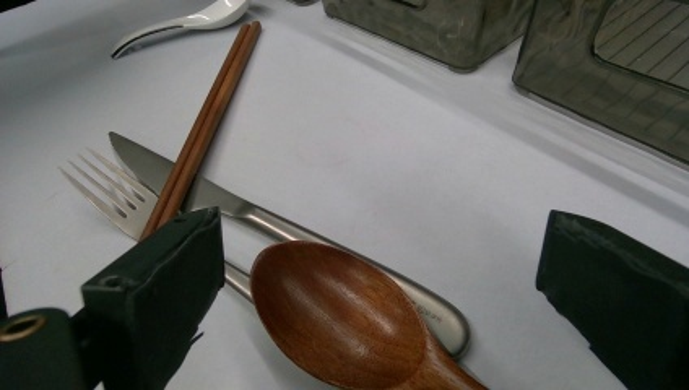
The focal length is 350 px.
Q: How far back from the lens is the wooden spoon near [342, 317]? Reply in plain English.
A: 4.6 inches from the camera.
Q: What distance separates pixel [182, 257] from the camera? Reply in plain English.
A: Estimated at 2.7 inches.
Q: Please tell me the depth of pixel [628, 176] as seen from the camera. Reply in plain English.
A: Somewhere near 6.1 inches.
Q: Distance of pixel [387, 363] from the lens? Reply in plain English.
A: Depth: 4.3 inches.
